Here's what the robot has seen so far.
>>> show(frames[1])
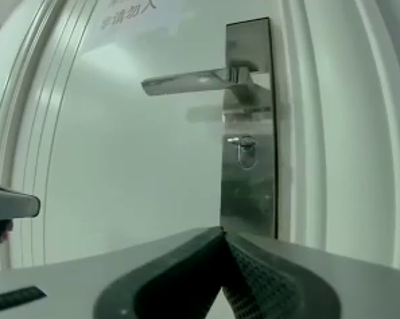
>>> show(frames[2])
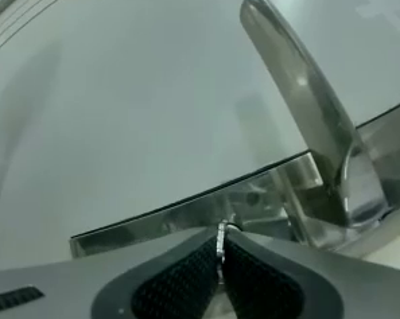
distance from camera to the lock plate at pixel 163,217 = 15.2cm
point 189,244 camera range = 9.6cm
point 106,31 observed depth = 22.1cm
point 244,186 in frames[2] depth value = 13.9cm
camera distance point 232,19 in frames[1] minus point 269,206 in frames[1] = 5.7cm
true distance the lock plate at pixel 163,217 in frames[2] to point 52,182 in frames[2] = 13.0cm
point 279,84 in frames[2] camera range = 9.1cm
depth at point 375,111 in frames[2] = 12.5cm
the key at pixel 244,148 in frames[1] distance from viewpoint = 24.4cm
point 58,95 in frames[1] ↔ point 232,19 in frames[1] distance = 47.3cm
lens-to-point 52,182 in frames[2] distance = 19.1cm
